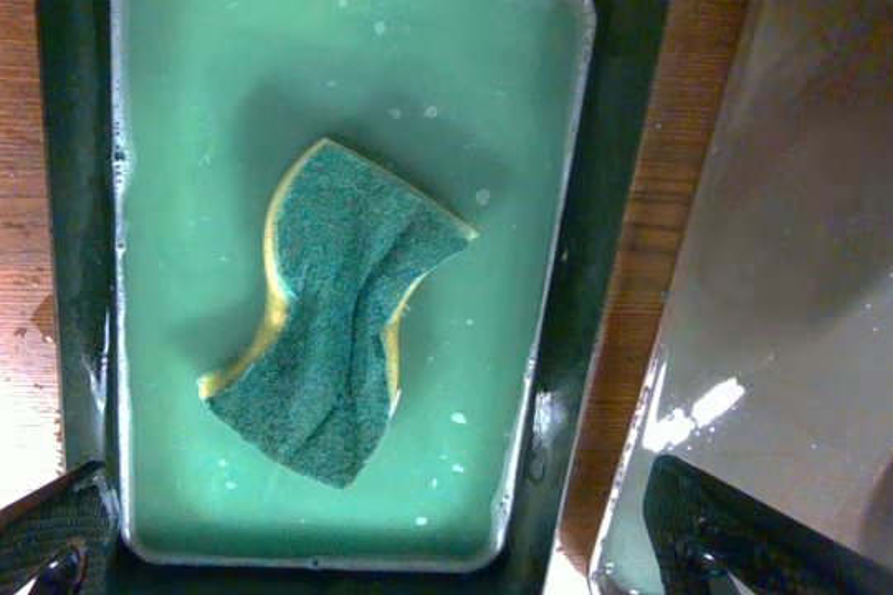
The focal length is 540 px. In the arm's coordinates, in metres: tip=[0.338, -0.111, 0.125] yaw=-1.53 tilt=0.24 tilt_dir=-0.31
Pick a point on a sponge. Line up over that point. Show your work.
Sponge: at (326, 314)
Going straight down, the gripper lands at: (360, 320)
Gap right in the picture ≈ -0.013 m
Gap up in the picture ≈ 0.002 m
Picture right, in the arm's axes = (cos(yaw), sin(yaw)) = (cos(-1.53), sin(-1.53)) = (0.041, -0.999)
Picture up, in the arm's axes = (-sin(yaw), cos(yaw)) = (0.999, 0.041)
Move = gap right · picture right + gap up · picture up = -0.013 · (0.041, -0.999) + 0.002 · (0.999, 0.041) = (0.001, 0.013) m
New position = tip + move = (0.338, -0.111) + (0.001, 0.013) = (0.339, -0.098) m
Length of the move = √(0.001² + 0.013²) = 0.013 m
Lined up already (within 0.02 m)? 0.013 < 0.02, so yes
